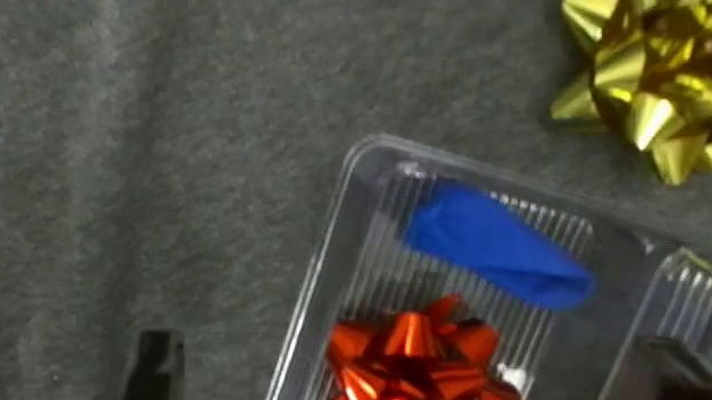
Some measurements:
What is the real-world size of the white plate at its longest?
This photo doesn't show any white plate.
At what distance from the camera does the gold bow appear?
I'd estimate 22.1 centimeters.
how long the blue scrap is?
I'd put the blue scrap at 5.9 centimeters.
